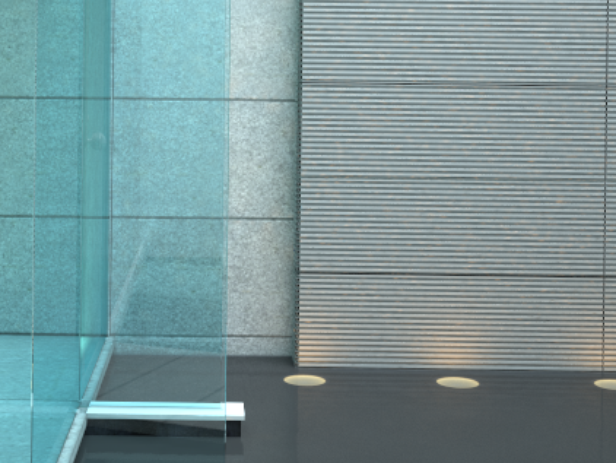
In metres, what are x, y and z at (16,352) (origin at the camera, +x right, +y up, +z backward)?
(-0.52, -0.22, -2.33)

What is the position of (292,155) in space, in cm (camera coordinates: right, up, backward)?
(-5, 26, -442)

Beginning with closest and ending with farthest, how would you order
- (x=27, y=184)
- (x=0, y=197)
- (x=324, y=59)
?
(x=0, y=197) < (x=27, y=184) < (x=324, y=59)

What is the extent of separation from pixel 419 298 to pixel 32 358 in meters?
2.00

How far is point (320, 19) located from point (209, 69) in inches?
69.0

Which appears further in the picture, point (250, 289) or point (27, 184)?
point (250, 289)

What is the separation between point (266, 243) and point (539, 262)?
0.90m

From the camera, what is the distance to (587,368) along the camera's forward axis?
173 inches

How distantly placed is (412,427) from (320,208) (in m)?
0.89

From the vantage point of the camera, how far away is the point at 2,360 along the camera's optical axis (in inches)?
85.1

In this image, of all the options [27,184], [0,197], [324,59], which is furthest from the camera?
[324,59]

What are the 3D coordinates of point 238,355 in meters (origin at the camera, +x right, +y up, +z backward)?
(-0.24, -0.42, -4.47)

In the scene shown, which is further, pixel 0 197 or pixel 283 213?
pixel 283 213

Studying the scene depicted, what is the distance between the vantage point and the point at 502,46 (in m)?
4.24

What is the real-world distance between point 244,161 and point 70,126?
1943 mm

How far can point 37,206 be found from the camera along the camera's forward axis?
2.50 m

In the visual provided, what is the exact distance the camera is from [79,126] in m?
2.48

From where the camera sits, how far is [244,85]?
14.4 feet

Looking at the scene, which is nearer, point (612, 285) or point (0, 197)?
point (0, 197)

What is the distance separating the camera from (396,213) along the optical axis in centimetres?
428

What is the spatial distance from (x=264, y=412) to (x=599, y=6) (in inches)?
67.5

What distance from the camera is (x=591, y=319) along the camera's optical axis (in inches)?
172

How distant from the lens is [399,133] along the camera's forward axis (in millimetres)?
4251
